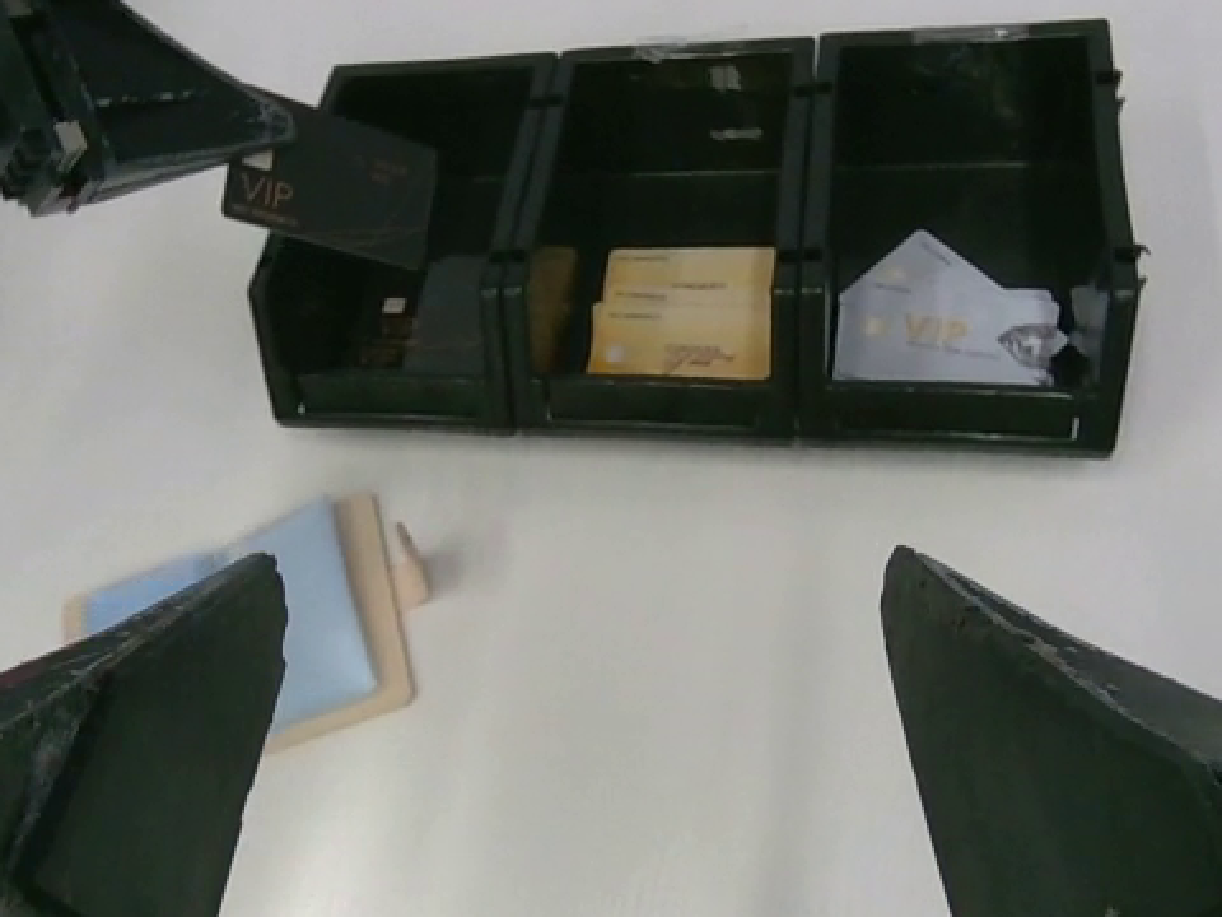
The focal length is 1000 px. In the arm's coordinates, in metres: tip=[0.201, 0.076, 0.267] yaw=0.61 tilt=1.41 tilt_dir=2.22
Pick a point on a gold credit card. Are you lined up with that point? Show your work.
Gold credit card: pixel (744, 268)
Spot straight below the gripper: (740, 840)
Gap right in the image ≈ 0.019 m
Gap up in the image ≈ 0.255 m
Image right, in the arm's axes = (cos(yaw), sin(yaw)) = (cos(0.61), sin(0.61)) = (0.820, 0.573)
Image up, in the arm's axes = (-sin(yaw), cos(yaw)) = (-0.573, 0.820)
Move = gap right · image right + gap up · image up = 0.019 · (0.820, 0.573) + 0.255 · (-0.573, 0.820) = (-0.131, 0.220) m
Target = tip + move = (0.201, 0.076) + (-0.131, 0.220) = (0.070, 0.296) m
Distance to move = √((-0.131)² + 0.220²) = 0.256 m
Lined up (within 0.02 m)? 0.256 ≥ 0.02, so no
